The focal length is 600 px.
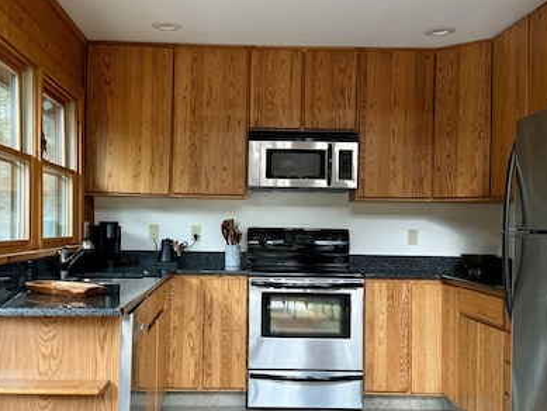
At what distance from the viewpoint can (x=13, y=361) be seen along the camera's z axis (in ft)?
6.66

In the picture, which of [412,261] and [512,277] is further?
[412,261]

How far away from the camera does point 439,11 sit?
10.8 ft

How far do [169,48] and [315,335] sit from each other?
2.09 metres

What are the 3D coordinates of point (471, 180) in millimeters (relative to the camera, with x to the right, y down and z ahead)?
(1261, -155, 3797)

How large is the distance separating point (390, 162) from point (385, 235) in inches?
24.0

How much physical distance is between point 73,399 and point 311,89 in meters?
2.60

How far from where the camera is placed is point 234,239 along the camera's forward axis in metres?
4.20

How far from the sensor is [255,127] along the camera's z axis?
397 cm

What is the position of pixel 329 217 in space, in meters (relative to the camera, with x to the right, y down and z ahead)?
(0.41, 0.09, 4.31)

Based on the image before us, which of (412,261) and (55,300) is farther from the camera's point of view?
(412,261)

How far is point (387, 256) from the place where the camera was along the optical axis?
431 centimetres

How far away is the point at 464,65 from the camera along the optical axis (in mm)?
3850

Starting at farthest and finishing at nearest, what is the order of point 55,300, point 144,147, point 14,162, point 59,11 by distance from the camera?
point 144,147
point 59,11
point 14,162
point 55,300

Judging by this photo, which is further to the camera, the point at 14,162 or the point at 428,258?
the point at 428,258

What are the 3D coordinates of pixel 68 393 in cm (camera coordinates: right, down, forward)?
(-66, 60, 192)

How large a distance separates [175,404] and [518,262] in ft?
7.86

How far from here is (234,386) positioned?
3.80 meters

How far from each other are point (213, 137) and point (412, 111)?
133 centimetres

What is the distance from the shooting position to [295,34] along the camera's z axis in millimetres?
3739

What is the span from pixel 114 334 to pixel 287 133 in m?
2.18

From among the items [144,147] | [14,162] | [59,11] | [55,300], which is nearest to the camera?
[55,300]

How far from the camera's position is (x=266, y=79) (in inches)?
157
